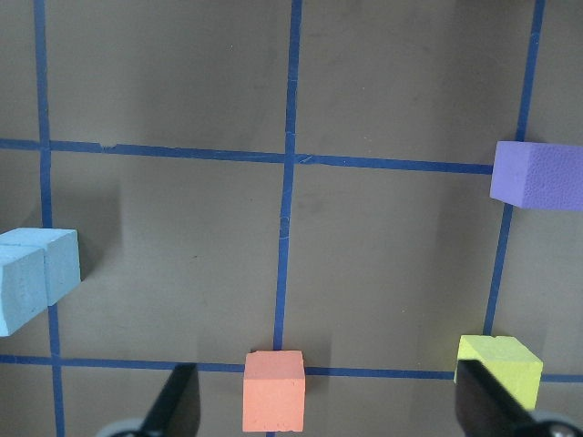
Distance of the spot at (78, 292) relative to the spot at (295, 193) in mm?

257

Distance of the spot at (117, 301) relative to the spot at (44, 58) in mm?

256

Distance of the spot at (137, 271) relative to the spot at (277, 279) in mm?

150

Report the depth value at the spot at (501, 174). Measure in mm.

427

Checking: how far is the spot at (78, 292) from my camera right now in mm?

457

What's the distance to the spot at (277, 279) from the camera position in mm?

461

